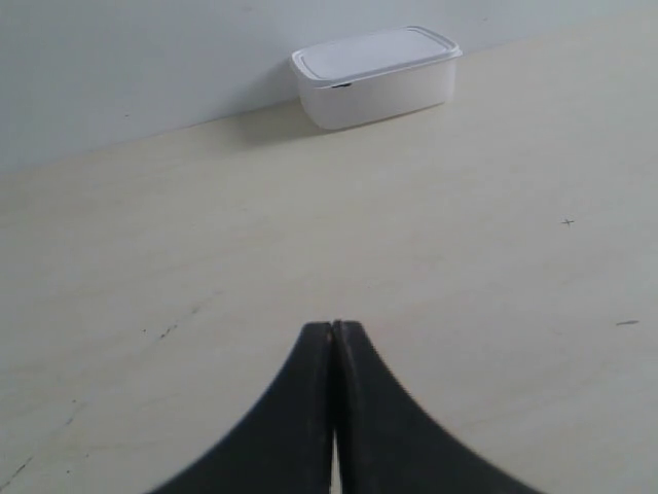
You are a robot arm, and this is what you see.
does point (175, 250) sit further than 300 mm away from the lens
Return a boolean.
true
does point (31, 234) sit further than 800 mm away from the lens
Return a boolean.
false
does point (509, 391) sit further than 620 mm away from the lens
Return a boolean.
false
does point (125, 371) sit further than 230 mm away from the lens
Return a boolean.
true
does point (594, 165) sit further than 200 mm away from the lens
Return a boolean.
true
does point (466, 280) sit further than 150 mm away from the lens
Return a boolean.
true
